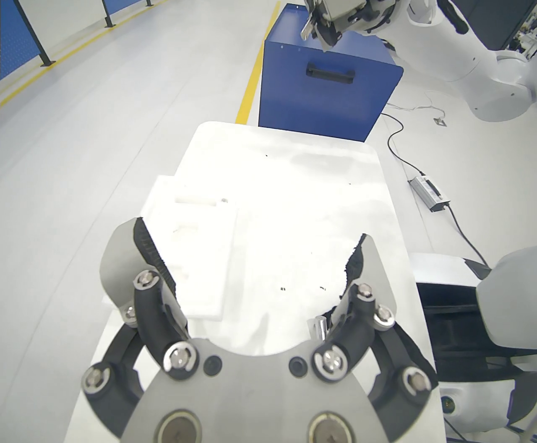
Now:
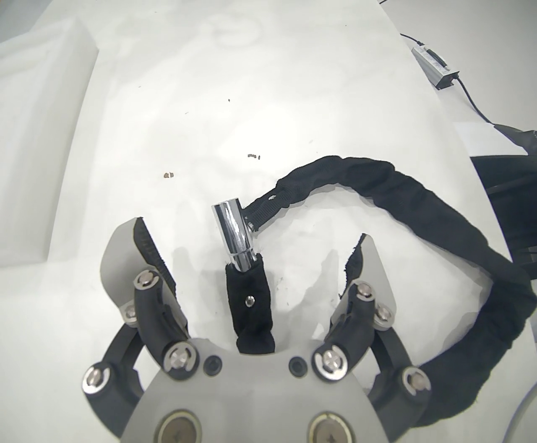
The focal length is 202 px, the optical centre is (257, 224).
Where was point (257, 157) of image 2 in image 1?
[324, 289]
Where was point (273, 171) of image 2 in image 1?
[331, 299]
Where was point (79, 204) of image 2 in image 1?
[238, 293]
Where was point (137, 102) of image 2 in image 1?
[265, 241]
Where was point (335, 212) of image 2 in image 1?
hidden
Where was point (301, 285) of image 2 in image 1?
hidden
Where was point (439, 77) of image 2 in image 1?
[433, 203]
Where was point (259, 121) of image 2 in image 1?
[325, 269]
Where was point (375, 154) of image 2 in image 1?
hidden
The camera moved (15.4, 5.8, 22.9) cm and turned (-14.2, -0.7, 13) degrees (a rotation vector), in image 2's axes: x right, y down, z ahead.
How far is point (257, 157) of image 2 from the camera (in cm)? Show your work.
Same point in image 1: (324, 289)
Lens distortion: small
Corrected for the turn = (324, 289) rotated by (14.2, 0.7, -13) degrees = (331, 221)
Disparity in x = 331 - 257 = 74 px
Pixels from centre = 331 - 257 = 74 px
Depth = (focal length * move right - pixels from centre * move ahead) / disparity = (202 * 15.4 - 74 * 22.9) / 74 = (3110.8 - 1694.6) / 74 = 1416.2 / 74 = 19.1 cm
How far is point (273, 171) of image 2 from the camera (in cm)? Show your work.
Same point in image 1: (331, 299)
Lens distortion: small
Corrected for the turn = (331, 299) rotated by (14.2, 0.7, -13) degrees = (339, 229)
Disparity in x = 339 - 273 = 66 px
Pixels from centre = 339 - 257 = 82 px
Depth = (focal length * move right - pixels from centre * move ahead) / disparity = (202 * 15.4 - 82 * 22.9) / 66 = (3110.8 - 1877.8) / 66 = 1233 / 66 = 18.7 cm
